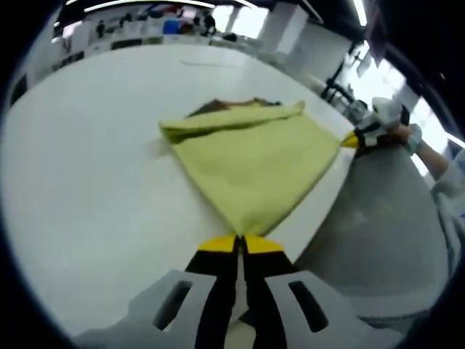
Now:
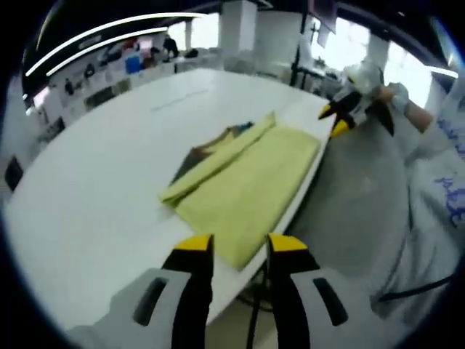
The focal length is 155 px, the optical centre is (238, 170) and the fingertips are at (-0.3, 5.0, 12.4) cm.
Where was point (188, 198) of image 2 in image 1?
[196, 142]
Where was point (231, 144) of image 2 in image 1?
[256, 110]
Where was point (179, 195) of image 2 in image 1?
[186, 133]
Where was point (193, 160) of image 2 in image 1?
[213, 108]
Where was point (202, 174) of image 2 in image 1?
[221, 124]
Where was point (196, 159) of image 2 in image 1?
[216, 109]
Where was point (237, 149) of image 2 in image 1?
[261, 116]
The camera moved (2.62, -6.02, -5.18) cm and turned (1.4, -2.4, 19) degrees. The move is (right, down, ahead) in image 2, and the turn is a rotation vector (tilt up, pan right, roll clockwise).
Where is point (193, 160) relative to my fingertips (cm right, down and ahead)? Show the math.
In image 1: (213, 108)
Lens distortion: small
With the camera's turn undone = (213, 108) rotated by (-1.4, 2.4, -19) degrees = (202, 123)
Parallax in y = 123 - 160 = -37 px
Pixels from centre = 123 - 170 = -47 px
Depth = (focal length × move down - pixels from centre × move ahead) / parallax = (155 × (-6.02) - (-47) × (-5.18)) / (-37) = (-933.1 - 243.46) / (-37) = -1176.56 / (-37) = 31.8 cm
Right of the camera ≈ -9.6 cm
Down from the camera ≈ -2.1 cm
Offset = (right, down, depth) - fingertips = (-9.6, -2.1, 31.8) - (-0.3, 5.0, 12.4) = (-9.3, -7.1, 19.4) cm
Between the fingers? no
